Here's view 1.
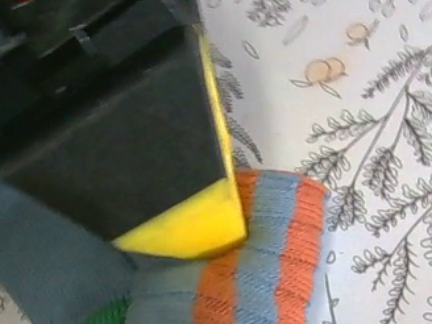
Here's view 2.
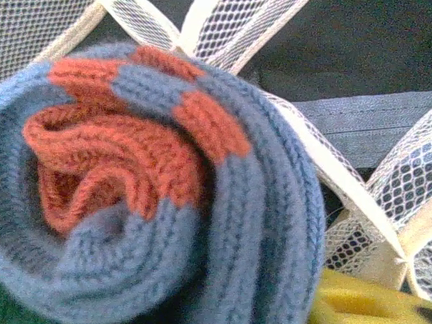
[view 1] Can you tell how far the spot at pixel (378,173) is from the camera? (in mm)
168 millimetres

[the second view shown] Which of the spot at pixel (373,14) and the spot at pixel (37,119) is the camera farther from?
the spot at pixel (373,14)

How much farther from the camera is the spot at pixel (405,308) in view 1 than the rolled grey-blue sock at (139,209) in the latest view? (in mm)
98 millimetres

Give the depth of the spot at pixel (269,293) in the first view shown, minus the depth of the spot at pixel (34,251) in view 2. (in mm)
77 millimetres

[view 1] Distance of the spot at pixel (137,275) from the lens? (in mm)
156 millimetres

